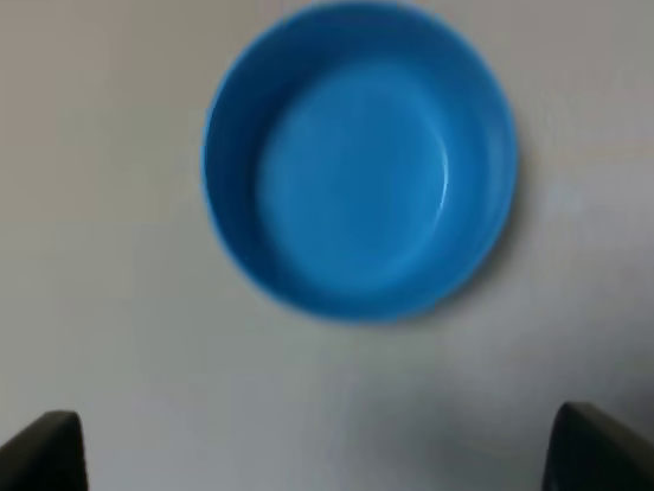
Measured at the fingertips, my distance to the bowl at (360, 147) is 0.197 meters.
